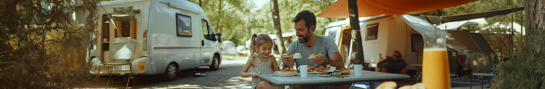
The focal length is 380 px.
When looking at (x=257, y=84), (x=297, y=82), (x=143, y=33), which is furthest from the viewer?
(x=143, y=33)

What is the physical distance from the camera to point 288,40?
2923 centimetres

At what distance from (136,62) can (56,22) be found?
114 inches

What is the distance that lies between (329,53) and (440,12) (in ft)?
37.7

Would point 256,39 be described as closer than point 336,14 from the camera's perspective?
Yes

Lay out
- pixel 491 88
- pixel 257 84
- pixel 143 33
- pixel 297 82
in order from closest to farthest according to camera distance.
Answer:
pixel 297 82, pixel 257 84, pixel 491 88, pixel 143 33

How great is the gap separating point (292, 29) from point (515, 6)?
2367cm

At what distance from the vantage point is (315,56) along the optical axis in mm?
2815

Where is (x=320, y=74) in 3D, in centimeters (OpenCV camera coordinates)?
(31, 19, 241)

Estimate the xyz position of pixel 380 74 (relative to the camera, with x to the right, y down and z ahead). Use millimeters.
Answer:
(718, 194, 2487)

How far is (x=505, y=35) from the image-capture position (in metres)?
6.49

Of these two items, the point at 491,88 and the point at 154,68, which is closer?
the point at 491,88

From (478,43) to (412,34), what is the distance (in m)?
1.46

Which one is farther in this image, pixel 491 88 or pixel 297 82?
pixel 491 88

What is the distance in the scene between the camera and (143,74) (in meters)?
7.12

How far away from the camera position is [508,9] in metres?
7.58

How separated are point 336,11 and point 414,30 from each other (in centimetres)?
224

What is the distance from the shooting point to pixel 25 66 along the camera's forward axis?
11.9 feet

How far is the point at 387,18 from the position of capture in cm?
903

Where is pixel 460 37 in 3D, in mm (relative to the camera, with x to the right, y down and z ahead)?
(4470, -163, 8945)

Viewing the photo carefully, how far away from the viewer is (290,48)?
3383mm

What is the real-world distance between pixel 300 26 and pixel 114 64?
5.10 m

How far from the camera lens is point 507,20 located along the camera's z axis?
298 inches
